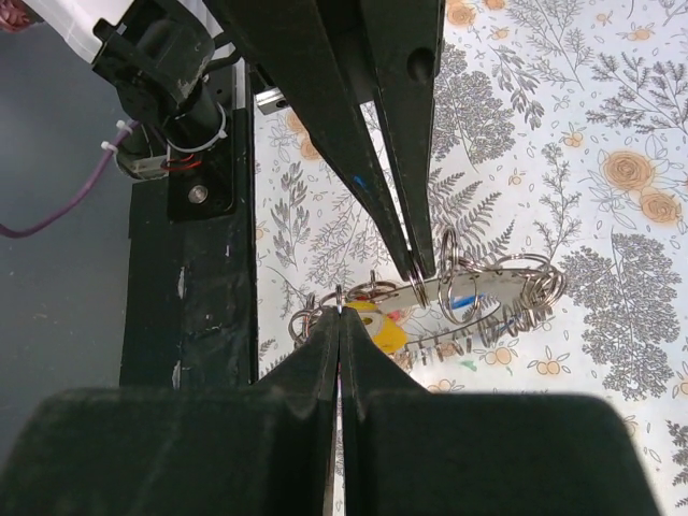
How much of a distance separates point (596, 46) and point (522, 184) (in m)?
0.173

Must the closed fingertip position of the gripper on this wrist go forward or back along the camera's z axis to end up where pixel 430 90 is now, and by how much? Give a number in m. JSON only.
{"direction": "back", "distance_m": 0.028}

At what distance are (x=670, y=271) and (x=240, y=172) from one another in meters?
0.386

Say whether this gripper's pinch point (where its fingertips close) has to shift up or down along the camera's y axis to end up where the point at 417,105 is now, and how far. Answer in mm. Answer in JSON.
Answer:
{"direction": "up", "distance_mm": 65}

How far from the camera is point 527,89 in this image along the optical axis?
1.332ft

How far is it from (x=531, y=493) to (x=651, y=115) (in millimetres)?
461

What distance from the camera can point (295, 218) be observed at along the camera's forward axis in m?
0.395

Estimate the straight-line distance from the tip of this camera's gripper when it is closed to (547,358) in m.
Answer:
0.237

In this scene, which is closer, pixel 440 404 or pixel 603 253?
pixel 440 404

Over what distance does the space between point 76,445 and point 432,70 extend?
119 millimetres

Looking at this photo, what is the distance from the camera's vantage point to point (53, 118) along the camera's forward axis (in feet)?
1.627

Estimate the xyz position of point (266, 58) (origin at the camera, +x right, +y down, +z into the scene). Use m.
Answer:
(-0.020, -0.053, 0.108)

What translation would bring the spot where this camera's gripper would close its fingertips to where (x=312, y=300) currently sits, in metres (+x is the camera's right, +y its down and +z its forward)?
(-0.026, 0.013, 0.212)

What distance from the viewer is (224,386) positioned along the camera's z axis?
0.352m

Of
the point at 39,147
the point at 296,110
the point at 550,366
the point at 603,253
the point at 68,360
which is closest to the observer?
the point at 296,110

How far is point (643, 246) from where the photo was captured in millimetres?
337

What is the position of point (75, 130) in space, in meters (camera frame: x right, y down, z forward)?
(-0.311, -0.153, 0.483)

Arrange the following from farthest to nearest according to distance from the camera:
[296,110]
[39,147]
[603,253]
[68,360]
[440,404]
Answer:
1. [39,147]
2. [68,360]
3. [603,253]
4. [296,110]
5. [440,404]

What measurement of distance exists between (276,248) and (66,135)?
30.7cm

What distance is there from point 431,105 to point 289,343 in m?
0.266

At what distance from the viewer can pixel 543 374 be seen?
31.6cm

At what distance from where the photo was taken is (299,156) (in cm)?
41.9

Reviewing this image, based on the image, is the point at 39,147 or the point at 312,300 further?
the point at 39,147

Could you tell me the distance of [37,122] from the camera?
0.498 meters

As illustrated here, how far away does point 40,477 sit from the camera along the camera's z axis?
2.9 cm

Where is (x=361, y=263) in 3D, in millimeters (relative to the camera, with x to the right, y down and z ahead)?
(15, 1, 369)

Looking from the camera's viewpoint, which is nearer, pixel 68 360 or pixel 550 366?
pixel 550 366
